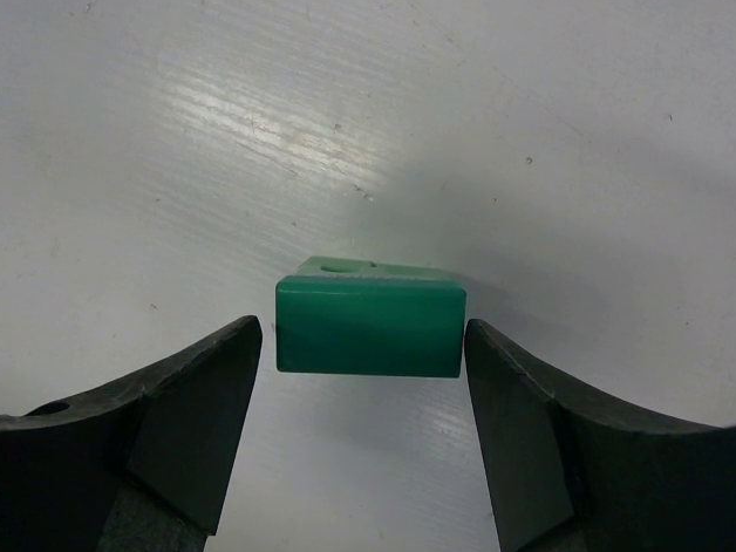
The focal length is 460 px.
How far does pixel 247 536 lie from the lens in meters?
0.245

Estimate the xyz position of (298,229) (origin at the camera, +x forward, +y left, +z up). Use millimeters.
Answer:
(215, 32, 22)

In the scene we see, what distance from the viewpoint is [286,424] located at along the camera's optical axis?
0.763ft

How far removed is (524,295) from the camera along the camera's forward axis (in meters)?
0.216

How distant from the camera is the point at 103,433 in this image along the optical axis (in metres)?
0.069

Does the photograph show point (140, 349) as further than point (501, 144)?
Yes

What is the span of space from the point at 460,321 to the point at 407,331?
0.056ft

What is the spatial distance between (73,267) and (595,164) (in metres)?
0.250

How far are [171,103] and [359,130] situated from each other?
0.280 feet

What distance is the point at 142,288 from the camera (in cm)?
22.3

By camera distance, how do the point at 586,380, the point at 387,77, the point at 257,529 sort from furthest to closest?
the point at 257,529 → the point at 586,380 → the point at 387,77

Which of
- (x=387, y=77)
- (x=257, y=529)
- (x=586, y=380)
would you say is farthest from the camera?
(x=257, y=529)

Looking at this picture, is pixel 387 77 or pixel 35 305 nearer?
pixel 387 77

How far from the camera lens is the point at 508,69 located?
19.9 cm

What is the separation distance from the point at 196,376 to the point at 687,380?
9.05 inches

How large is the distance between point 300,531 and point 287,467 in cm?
3.8

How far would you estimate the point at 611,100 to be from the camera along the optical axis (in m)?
0.199

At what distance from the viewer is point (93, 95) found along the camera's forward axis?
0.207 meters

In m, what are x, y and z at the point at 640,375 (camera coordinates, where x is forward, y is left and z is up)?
(0.221, -0.134, -0.049)

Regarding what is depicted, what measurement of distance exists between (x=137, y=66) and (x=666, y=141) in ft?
0.785

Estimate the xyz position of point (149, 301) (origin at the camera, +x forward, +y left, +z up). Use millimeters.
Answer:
(224, 106, -12)

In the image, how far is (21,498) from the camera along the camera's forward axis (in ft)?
0.187

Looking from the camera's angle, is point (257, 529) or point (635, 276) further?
point (257, 529)
